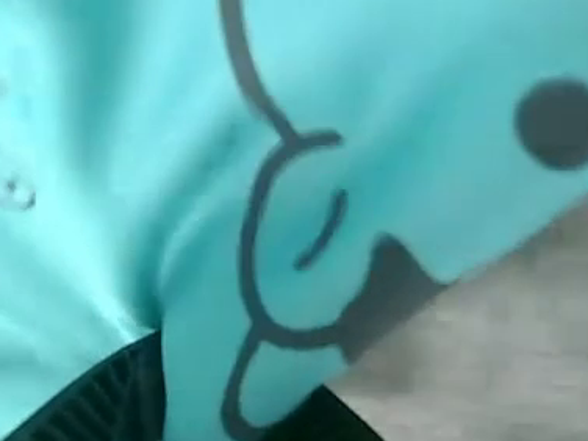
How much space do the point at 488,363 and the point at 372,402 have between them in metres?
0.026

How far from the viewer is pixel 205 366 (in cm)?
11.6

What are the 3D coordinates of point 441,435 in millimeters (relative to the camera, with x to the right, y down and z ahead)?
(33, 48, 159)

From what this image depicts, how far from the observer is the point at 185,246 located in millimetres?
119

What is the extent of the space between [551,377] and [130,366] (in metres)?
0.084

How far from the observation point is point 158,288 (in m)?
0.123

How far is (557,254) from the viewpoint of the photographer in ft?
0.413

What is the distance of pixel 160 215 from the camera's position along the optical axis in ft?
0.386

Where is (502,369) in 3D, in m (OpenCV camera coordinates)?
(0.042, 0.030, 0.144)

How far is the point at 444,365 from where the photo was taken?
0.475ft

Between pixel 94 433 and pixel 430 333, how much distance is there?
0.069 m

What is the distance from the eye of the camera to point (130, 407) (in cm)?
10.9

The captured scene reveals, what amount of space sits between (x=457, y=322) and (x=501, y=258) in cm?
1.8

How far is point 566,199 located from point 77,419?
8.2cm

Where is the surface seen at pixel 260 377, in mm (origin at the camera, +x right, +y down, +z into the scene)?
(-6, 26, 115)

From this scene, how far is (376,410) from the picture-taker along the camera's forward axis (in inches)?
6.11

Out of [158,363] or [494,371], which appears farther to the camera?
[494,371]

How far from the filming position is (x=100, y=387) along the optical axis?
0.363 feet
